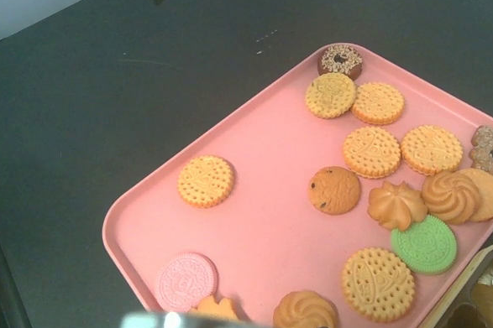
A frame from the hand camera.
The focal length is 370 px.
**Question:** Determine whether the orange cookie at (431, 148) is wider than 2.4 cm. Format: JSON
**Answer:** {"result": true}

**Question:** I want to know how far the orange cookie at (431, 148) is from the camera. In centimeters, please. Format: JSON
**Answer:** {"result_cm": 29.5}

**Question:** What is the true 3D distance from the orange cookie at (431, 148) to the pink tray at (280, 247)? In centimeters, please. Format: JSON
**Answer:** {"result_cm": 14.7}

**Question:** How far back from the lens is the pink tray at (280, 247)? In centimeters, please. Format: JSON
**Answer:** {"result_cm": 27.2}

